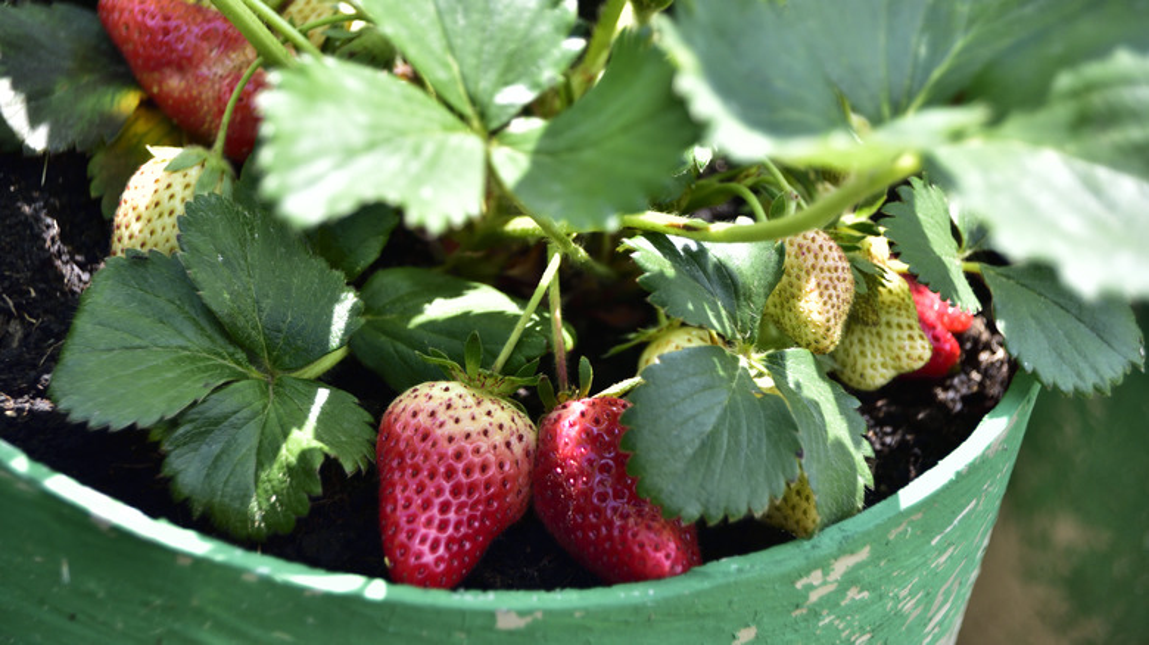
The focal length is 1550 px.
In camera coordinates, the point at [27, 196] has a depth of 37 cm.
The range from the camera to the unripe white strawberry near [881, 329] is 36 cm.
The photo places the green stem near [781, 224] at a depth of 28 cm.
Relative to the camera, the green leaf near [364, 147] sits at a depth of 25 cm.
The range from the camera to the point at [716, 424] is 30 cm.
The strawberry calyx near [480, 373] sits 33 cm from the camera.
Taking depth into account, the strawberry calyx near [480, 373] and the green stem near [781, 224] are 8 cm apart.
